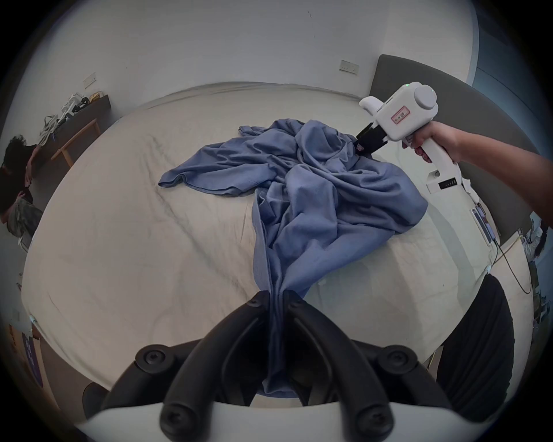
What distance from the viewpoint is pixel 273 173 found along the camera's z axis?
0.23 m

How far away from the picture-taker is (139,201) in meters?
0.21

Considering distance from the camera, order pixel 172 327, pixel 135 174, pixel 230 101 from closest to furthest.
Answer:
pixel 172 327 → pixel 135 174 → pixel 230 101

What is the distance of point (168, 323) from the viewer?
125 millimetres

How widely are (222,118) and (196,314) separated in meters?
0.51

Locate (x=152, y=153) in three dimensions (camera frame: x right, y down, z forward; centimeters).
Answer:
(-30.3, -16.7, 30.1)

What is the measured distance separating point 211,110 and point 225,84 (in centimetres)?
67.2

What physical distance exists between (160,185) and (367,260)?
0.34m

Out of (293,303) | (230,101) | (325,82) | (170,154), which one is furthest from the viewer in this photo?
(325,82)

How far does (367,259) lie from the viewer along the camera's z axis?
0.19 m

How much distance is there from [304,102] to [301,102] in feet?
0.04

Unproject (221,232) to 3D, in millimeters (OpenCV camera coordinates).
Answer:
(-69, 13, 196)

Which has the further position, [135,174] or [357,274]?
[135,174]

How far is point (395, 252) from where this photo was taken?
0.20m

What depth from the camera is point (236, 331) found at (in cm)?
6.3

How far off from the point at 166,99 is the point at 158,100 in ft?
0.36

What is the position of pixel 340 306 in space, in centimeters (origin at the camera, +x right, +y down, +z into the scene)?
(6.8, 9.2, 15.4)

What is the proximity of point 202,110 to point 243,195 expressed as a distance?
0.52 m

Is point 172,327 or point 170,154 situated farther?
point 170,154

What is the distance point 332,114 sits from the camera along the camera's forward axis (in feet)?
1.72

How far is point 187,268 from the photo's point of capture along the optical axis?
0.534ft

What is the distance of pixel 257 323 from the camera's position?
0.240ft

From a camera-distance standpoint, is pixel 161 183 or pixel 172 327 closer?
pixel 172 327
